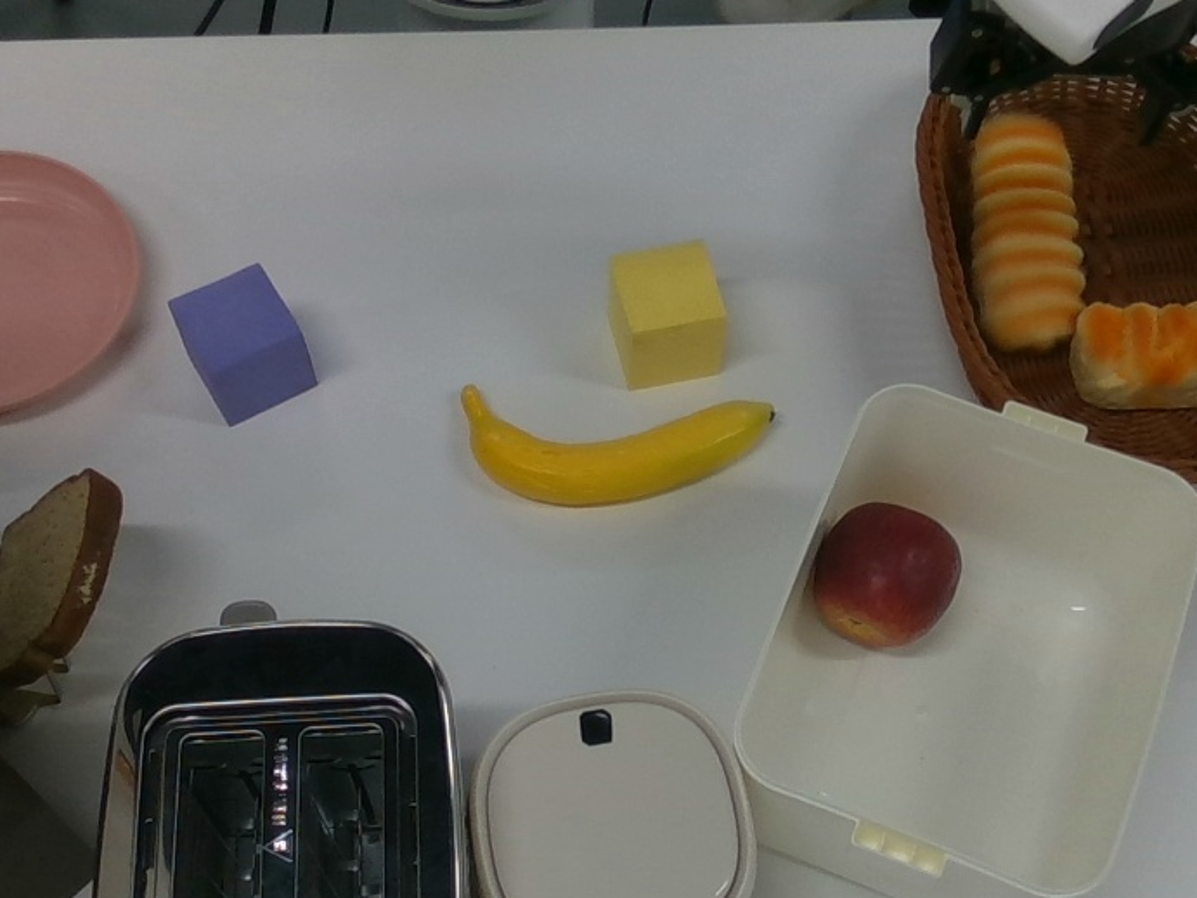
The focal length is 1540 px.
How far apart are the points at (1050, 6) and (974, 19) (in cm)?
10.7
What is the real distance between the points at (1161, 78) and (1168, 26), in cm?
6.7
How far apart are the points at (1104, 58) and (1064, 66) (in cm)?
2.3
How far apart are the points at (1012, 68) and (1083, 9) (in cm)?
14.2
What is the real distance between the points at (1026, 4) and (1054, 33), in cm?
1.7
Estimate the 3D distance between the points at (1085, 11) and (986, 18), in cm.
11.7
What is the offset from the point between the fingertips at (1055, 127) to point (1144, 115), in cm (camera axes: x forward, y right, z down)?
-1.3, 4.3, -0.3
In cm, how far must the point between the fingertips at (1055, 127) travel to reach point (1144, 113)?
4.5
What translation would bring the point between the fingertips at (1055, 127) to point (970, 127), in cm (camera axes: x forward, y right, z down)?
-1.4, -4.9, 0.4
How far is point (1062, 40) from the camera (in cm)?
63.7
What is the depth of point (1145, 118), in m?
0.812
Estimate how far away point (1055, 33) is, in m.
0.636
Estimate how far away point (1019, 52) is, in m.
0.771
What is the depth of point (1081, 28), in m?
0.626
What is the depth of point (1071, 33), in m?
0.630
